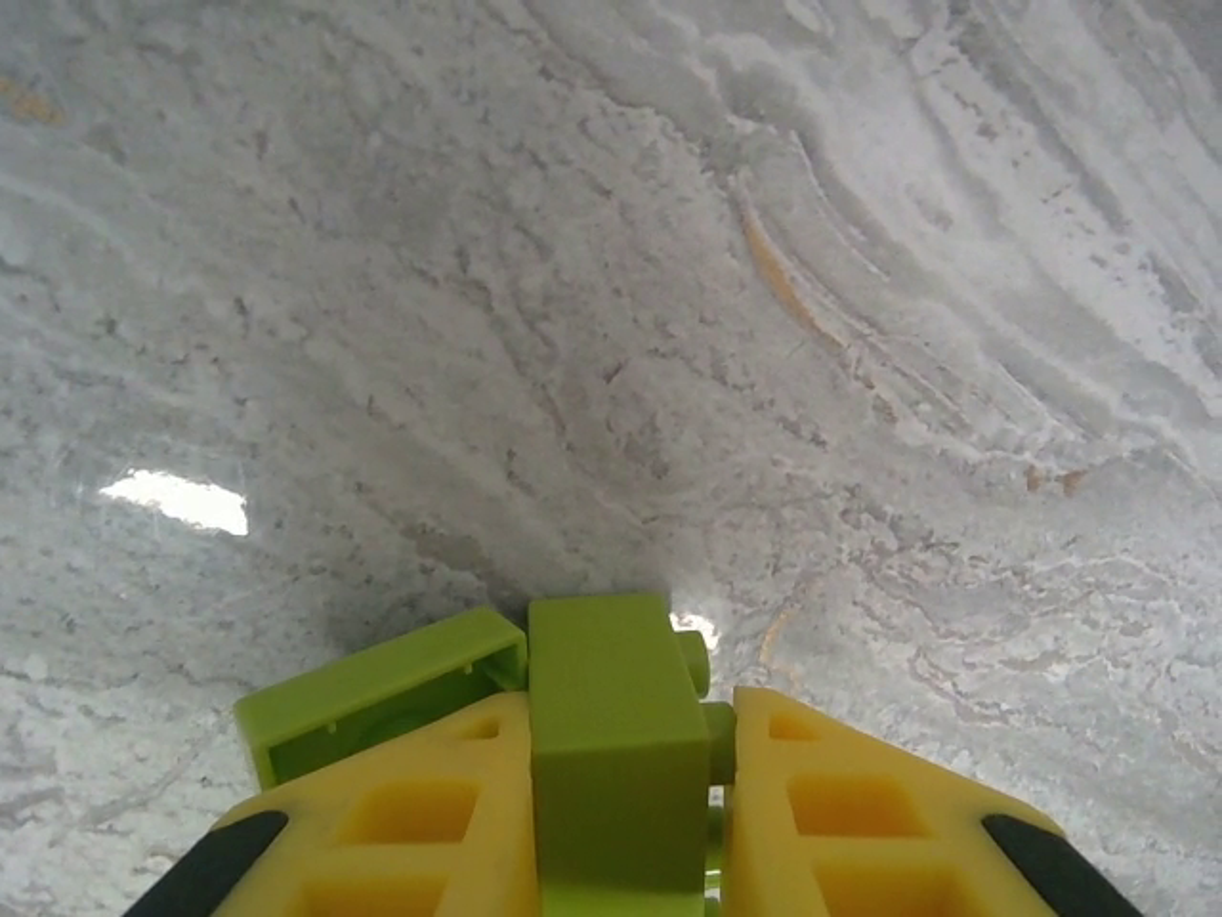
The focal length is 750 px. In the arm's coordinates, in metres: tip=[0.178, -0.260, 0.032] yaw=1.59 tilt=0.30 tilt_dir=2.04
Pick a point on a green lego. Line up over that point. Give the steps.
Green lego: pixel (610, 717)
Going straight down, the gripper lands at: (630, 741)
Gap right in the picture: about -0.005 m
Gap up in the picture: about 0.011 m
Picture right, in the arm's axes = (cos(yaw), sin(yaw)) = (cos(1.59), sin(1.59)) = (-0.019, 1.000)
Picture up, in the arm's axes = (-sin(yaw), cos(yaw)) = (-1.000, -0.019)
Move = gap right * picture right + gap up * picture up = -0.005 * (-0.019, 1.000) + 0.011 * (-1.000, -0.019) = (-0.011, -0.005) m
New position = tip + move = (0.178, -0.260) + (-0.011, -0.005) = (0.167, -0.265) m
Distance to move = sqrt((-0.011)^2 + (-0.005)^2) = 0.012 m
Lined up to begin with (within 0.02 m)? 0.012 < 0.02, so yes
